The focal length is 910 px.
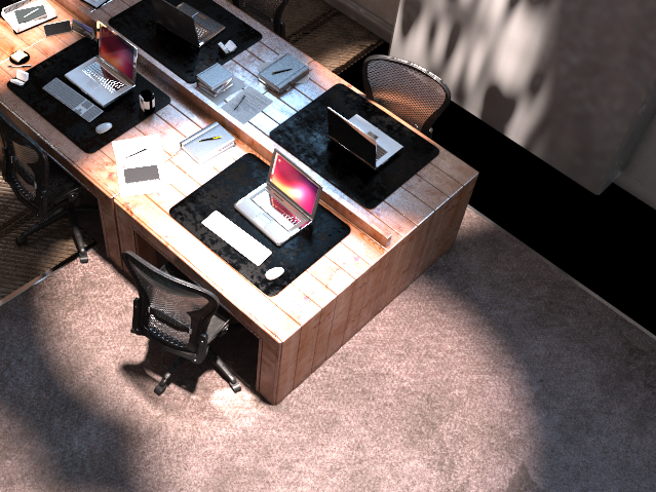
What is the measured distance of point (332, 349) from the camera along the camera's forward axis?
552cm

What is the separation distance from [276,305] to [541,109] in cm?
256

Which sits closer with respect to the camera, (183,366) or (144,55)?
(183,366)

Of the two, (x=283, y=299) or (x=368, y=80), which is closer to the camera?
(x=283, y=299)

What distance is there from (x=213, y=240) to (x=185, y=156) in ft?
2.19

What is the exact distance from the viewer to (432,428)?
5.37m

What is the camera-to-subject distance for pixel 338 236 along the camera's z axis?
523cm

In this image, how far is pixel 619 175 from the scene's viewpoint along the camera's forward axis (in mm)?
6571

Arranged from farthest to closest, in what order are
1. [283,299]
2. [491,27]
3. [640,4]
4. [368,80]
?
1. [491,27]
2. [368,80]
3. [640,4]
4. [283,299]

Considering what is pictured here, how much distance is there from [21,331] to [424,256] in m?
2.56

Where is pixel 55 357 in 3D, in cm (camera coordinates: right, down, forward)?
(-165, 68, 540)

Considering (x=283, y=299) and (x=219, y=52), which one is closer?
(x=283, y=299)

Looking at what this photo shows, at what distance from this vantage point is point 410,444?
17.4ft

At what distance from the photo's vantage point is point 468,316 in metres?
5.87

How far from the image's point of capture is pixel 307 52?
7.26 metres

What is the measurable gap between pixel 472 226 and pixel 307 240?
159cm

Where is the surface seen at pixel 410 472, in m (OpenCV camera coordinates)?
(0.47, 1.29, 5.18)

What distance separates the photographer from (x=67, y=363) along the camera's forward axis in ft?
17.7

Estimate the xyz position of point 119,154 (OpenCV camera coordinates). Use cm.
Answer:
(-126, -55, 545)

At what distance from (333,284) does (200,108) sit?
5.02 feet

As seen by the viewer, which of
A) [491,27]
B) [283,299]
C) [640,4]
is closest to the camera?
[283,299]

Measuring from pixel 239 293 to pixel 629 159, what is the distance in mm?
3126

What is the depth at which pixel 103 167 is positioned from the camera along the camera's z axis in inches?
212
